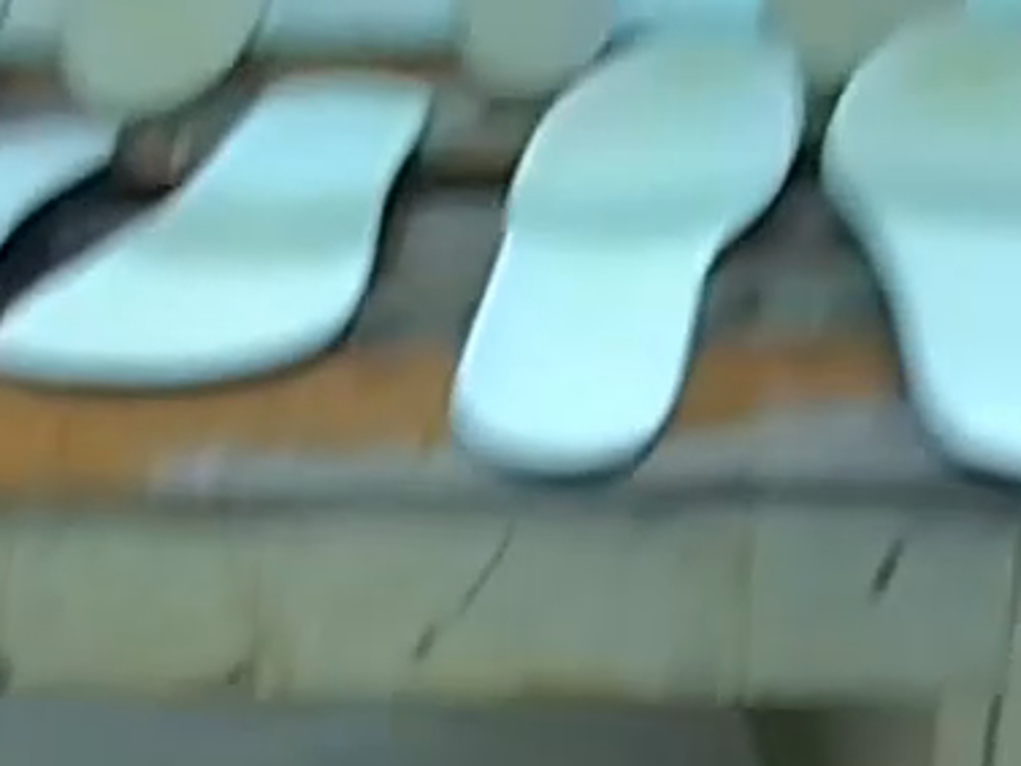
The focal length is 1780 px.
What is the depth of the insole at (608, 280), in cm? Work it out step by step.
Edges: (723, 30), (505, 471)
True size ≈ 15.8 cm
Size in the image = √((723 − 505)² + (471 − 30)²) = 492 px
Distance = focal length × true size ÷ size in the image = 1780 × 15.8 ÷ 492 = 57.2 cm
